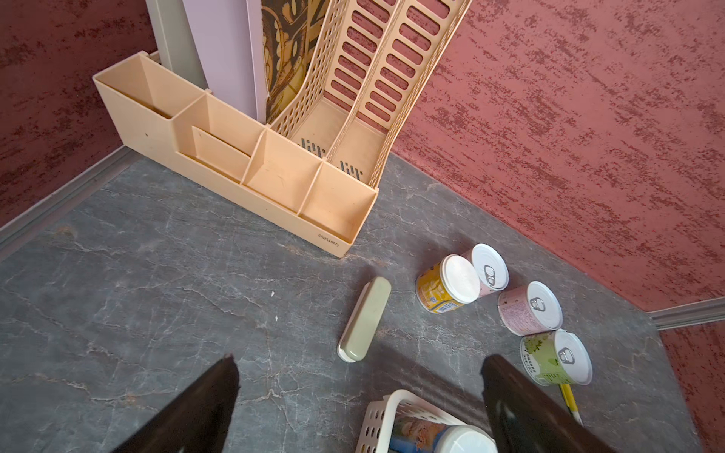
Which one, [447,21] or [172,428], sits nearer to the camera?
[172,428]

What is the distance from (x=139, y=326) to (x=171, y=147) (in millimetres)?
190

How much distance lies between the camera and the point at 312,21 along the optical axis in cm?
37.5

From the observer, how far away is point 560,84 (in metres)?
0.411

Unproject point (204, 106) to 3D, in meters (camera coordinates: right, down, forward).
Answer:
(-0.194, -0.139, 0.318)

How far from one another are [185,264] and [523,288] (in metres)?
0.508

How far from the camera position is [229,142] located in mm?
356

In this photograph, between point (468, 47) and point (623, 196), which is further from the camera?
point (623, 196)

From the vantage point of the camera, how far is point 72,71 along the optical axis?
0.279 m

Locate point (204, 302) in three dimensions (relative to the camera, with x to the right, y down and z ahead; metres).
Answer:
(-0.178, 0.084, 0.291)

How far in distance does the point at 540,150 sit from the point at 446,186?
0.634 ft

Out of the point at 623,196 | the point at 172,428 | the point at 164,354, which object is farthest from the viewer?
the point at 623,196

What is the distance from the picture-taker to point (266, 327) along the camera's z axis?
0.304 metres

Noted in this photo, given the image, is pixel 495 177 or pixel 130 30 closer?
pixel 130 30

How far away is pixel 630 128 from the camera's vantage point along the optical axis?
422mm

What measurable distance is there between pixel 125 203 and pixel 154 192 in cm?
3.1

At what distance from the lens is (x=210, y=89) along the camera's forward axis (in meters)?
0.316

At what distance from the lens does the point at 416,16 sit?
0.405 m

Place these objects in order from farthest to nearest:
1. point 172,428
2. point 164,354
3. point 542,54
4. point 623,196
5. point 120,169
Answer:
point 623,196 → point 542,54 → point 120,169 → point 164,354 → point 172,428

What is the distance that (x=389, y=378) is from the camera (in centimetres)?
33.2

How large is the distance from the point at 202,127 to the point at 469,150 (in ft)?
1.586

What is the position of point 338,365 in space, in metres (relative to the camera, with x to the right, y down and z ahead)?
(-0.026, 0.164, 0.315)

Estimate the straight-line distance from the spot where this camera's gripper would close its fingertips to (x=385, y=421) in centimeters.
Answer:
18.1

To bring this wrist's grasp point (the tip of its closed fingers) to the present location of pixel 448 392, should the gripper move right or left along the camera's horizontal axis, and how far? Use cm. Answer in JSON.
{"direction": "right", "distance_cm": 12.3}

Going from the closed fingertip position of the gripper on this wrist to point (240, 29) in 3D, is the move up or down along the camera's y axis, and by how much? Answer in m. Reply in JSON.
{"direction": "up", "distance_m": 0.240}

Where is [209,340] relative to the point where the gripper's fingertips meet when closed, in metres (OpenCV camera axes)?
(-0.164, 0.068, 0.181)

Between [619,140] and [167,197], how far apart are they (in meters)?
0.715
